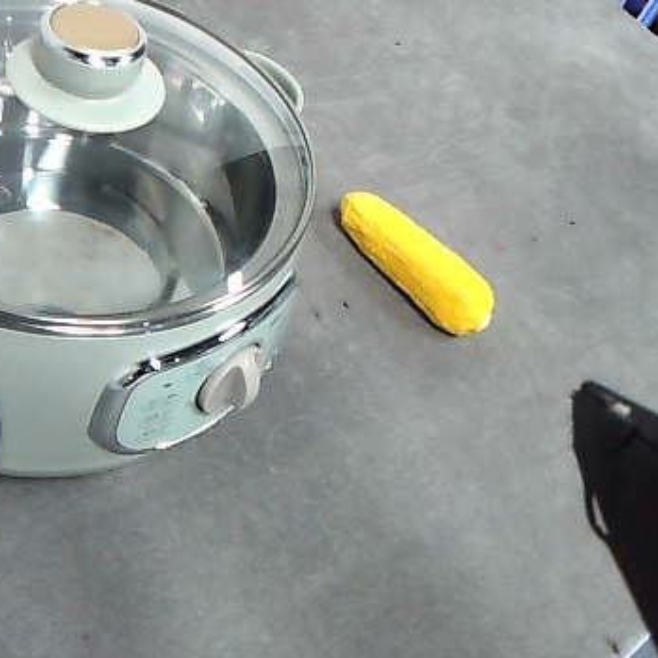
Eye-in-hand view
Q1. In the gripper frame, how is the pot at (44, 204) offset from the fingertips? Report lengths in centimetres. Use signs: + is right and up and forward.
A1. -14.7, -8.8, 37.9

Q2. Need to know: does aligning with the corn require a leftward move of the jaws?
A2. no

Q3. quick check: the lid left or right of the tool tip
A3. left

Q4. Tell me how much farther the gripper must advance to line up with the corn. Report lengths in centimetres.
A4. 41.0

